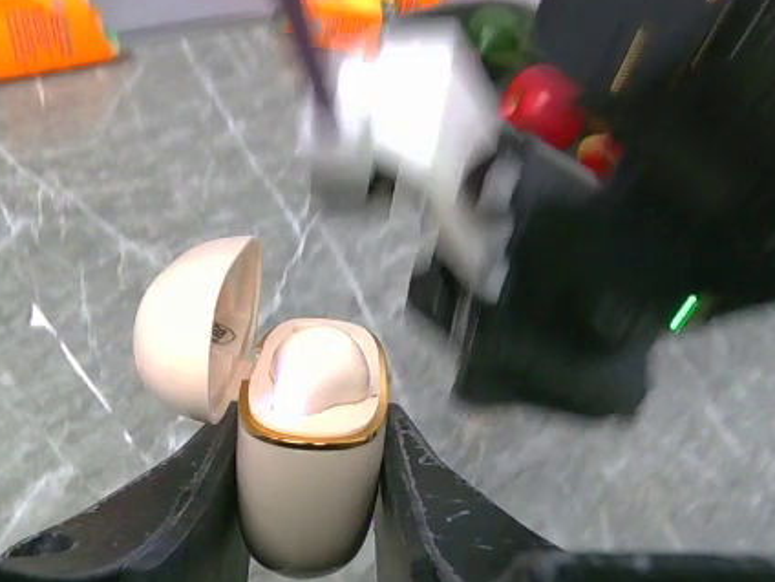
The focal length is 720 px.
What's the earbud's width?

It measures about 1.5 cm.

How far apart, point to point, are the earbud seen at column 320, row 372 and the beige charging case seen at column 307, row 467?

Close to 1.4 cm.

